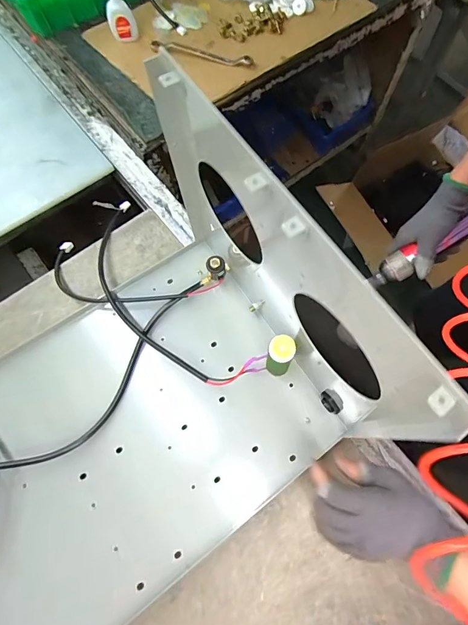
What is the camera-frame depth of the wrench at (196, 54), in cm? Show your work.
Edge pixels: (151, 45), (254, 63)
Real span parallel to the image plane ≈ 18.8 cm
Apparent span = sqrt((254 - 151)^2 + (63 - 45)^2) = 105 px
Focal length ≈ 380 px
Distance from the camera = focal length * real span / apparent span = 380 * 18.8 / 105 = 68.0 cm
